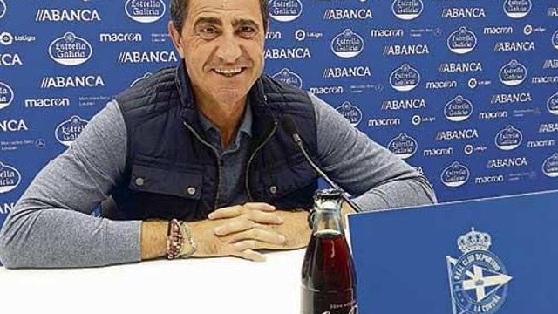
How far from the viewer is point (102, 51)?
249 centimetres

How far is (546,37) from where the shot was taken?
126 inches

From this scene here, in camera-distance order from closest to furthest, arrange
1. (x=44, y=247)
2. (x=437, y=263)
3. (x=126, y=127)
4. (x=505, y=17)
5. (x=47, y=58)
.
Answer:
(x=437, y=263) < (x=44, y=247) < (x=126, y=127) < (x=47, y=58) < (x=505, y=17)

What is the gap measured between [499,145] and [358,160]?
1.87m

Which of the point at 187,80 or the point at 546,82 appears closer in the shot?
the point at 187,80

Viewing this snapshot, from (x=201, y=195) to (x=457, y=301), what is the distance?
93cm

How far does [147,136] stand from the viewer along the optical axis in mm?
1442

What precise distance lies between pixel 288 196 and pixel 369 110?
1442 millimetres

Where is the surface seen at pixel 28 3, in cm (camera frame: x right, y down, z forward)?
(-92, -56, 236)

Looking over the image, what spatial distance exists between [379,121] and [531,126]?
2.89 ft

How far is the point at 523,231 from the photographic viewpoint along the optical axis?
0.66 meters

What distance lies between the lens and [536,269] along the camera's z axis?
2.18 feet

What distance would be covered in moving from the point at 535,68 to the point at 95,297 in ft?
9.11

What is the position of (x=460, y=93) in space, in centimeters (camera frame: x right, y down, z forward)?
(87, -30, 309)

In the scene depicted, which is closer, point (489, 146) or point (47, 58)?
point (47, 58)

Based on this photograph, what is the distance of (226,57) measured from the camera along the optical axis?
1.47 metres

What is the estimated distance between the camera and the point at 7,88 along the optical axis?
2388 millimetres

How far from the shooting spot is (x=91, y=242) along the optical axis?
1188 millimetres

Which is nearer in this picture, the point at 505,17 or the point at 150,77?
the point at 150,77

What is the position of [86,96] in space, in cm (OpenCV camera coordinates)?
(-75, -24, 251)

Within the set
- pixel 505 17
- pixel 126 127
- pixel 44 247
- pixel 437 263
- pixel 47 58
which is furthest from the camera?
pixel 505 17

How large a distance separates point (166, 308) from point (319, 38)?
1.97 m

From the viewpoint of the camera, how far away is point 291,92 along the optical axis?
5.31ft
